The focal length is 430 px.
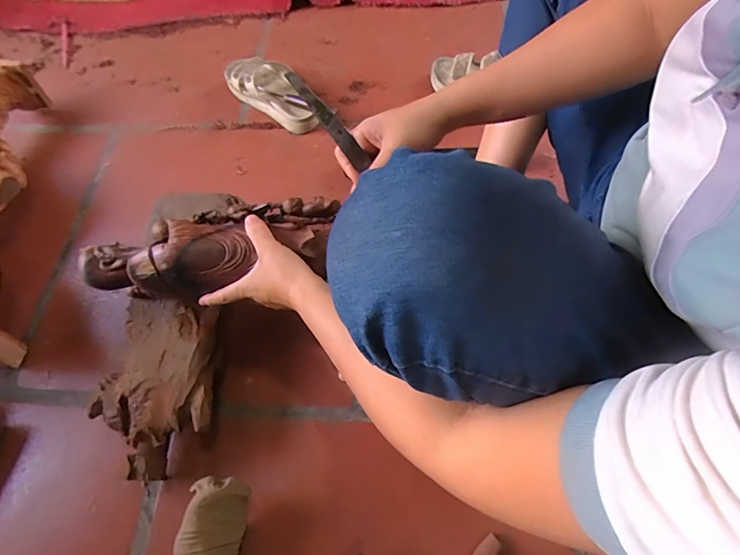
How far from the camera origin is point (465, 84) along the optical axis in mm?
416

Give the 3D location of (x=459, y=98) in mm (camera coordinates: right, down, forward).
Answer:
(87, -175, 417)

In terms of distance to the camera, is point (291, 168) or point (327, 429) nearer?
point (327, 429)

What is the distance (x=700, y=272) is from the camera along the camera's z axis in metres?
0.17

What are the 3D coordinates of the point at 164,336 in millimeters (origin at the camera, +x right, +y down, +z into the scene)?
(-256, 74, 530)

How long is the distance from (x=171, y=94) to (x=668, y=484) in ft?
3.23

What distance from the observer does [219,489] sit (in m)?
0.46

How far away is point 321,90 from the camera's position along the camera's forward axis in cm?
83.1

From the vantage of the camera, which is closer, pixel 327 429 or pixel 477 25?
pixel 327 429

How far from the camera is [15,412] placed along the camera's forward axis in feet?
1.94

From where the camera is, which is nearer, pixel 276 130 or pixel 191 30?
pixel 276 130

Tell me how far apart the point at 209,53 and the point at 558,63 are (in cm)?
78.4

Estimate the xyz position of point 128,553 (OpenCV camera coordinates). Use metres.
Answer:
(-0.291, 0.332, 0.513)

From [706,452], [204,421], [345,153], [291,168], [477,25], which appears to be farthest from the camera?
[477,25]

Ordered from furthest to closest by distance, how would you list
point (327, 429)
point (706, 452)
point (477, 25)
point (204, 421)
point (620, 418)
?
point (477, 25) > point (327, 429) > point (204, 421) > point (620, 418) > point (706, 452)

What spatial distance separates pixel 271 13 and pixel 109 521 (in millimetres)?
989

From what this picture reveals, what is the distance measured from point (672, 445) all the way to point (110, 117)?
1.00m

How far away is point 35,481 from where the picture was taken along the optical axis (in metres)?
0.54

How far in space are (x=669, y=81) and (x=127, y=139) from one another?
86.9 cm

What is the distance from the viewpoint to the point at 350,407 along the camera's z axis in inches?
22.35

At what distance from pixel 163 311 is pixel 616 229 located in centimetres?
51.6

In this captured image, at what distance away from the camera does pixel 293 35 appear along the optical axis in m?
0.91

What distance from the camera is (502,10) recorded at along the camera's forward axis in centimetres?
86.7
